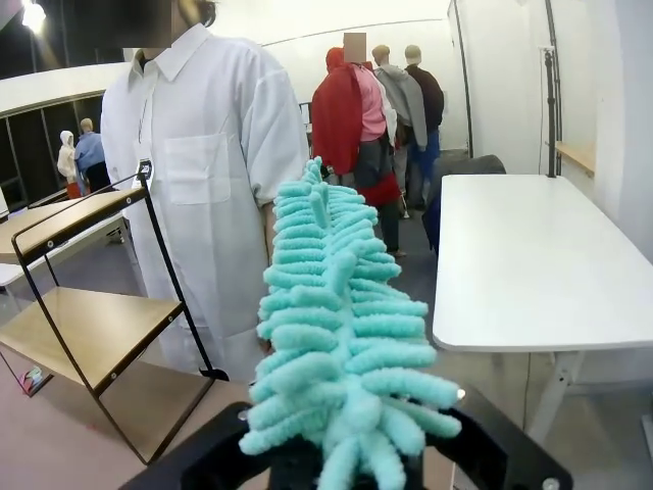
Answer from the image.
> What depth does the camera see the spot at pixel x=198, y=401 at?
Roughly 21.2 in.
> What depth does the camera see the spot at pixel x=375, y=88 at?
Roughly 86.7 in.
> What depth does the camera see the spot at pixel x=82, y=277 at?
Roughly 126.4 in.
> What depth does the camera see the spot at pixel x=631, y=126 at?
Roughly 35.3 in.
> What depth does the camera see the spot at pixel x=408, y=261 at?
Roughly 99.5 in.
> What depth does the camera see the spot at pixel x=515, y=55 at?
Roughly 107.1 in.
